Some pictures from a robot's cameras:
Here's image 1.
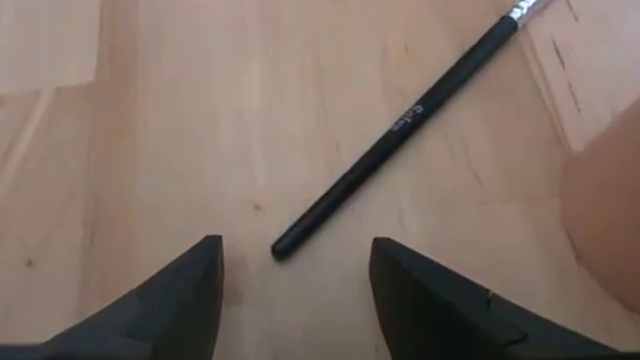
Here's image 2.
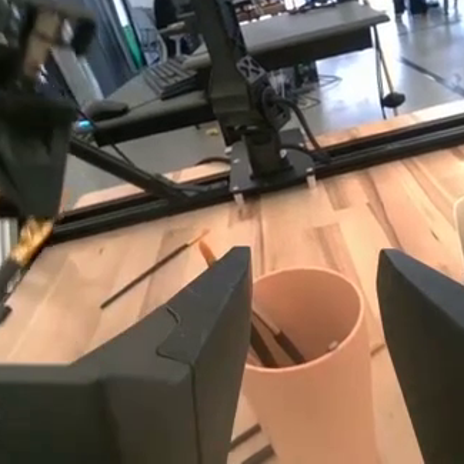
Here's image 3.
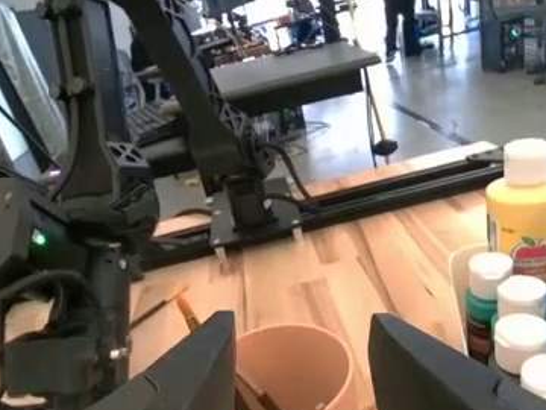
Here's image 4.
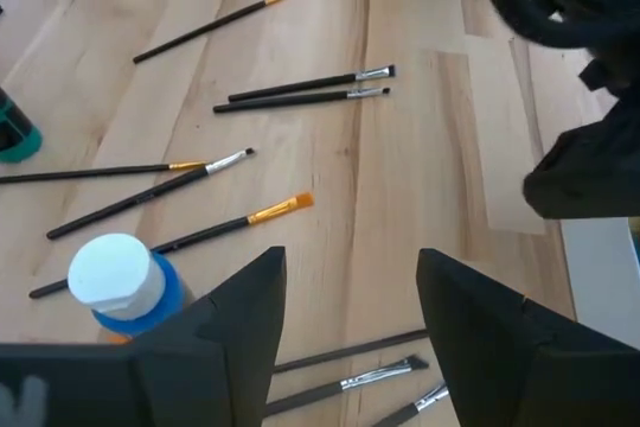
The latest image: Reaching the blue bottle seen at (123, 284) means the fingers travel 8 cm to the left, 1 cm down and 2 cm forward.
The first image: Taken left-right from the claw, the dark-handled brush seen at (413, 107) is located 3 cm to the right.
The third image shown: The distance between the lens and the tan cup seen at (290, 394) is 28 cm.
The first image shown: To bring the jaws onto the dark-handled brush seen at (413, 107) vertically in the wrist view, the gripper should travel 4 cm up.
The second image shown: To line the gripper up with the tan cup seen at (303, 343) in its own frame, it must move 12 cm down.
